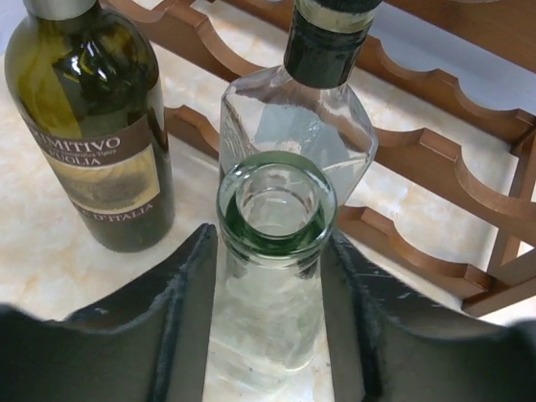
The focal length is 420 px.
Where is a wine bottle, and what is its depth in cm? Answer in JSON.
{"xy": [82, 72], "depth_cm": 18.6}
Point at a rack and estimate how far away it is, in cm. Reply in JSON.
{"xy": [525, 16], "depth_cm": 17.3}
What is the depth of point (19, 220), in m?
0.354
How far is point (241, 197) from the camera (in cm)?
12.7
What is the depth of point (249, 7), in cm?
51.7
